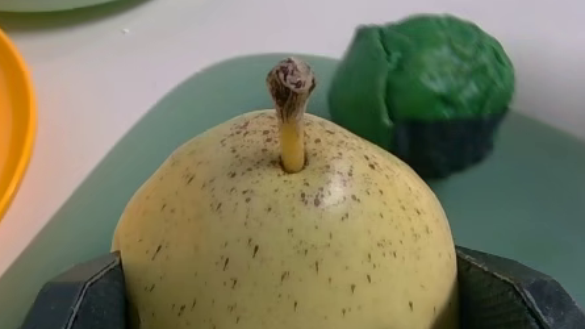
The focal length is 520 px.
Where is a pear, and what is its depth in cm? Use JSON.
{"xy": [287, 304], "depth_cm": 7.7}
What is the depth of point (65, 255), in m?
0.165
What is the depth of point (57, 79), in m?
0.220
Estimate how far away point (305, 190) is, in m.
0.082
